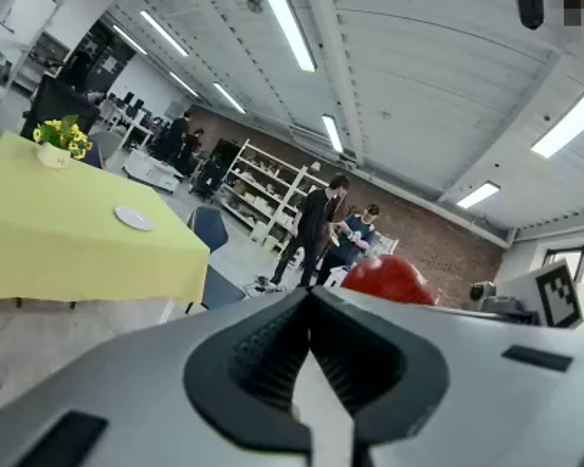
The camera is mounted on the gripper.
[INFO] small white plate in view: yes
